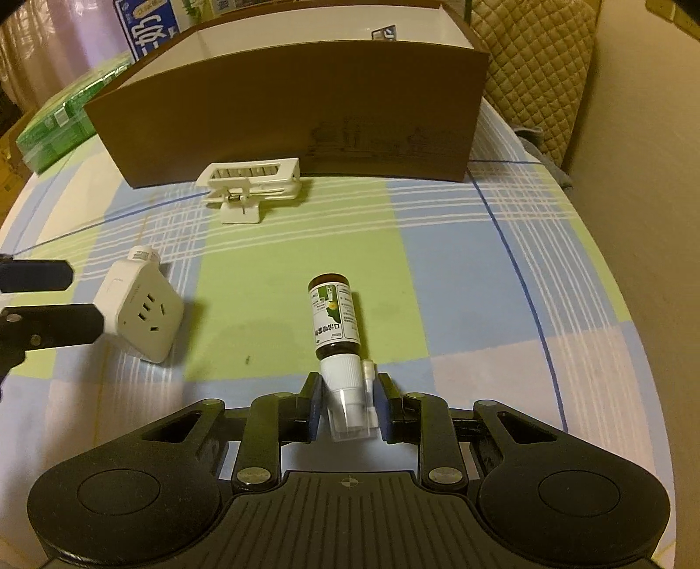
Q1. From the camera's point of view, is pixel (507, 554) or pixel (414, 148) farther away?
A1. pixel (414, 148)

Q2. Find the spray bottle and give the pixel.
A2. (335, 317)

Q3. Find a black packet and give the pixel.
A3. no black packet in view

